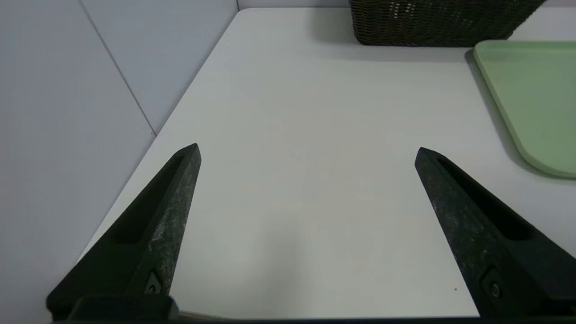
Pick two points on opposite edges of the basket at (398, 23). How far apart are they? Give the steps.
Real size ≈ 23.7 cm
Opposite edges: (353, 23), (520, 23)
Apparent size = 520 − 353 = 167 px
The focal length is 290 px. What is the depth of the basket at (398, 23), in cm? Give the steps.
Distance = focal length × real size / apparent size = 290 × 23.7 / 167 = 41.2 cm
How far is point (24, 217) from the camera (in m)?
0.22
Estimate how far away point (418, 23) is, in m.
0.43
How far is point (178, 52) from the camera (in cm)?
41.5
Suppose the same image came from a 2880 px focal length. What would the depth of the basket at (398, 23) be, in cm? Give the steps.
Distance = focal length × real size / apparent size = 2880 × 23.7 / 167 = 408.7 cm
